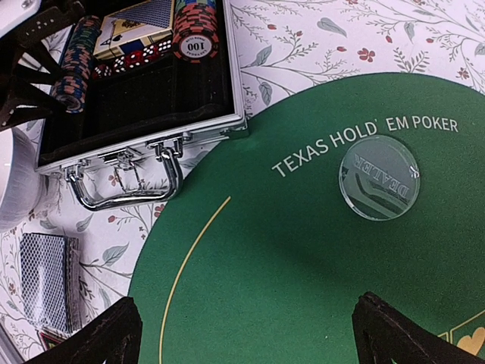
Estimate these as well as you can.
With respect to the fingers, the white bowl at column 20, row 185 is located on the left.
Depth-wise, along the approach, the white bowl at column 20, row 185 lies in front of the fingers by 3.6 inches.
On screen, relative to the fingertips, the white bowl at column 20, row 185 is higher.
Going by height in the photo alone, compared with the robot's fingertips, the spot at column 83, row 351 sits lower.
